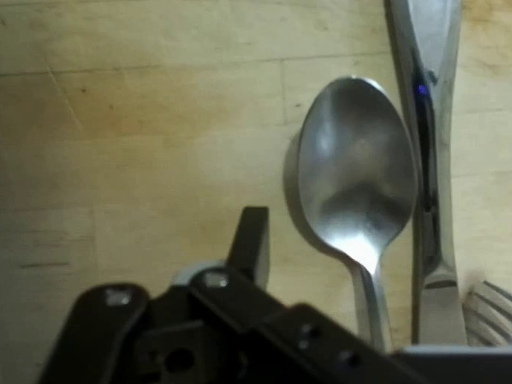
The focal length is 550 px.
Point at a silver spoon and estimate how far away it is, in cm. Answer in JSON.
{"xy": [357, 168], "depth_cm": 18.6}
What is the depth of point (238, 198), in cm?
19.5
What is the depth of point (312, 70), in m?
0.20
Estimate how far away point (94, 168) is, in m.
0.19
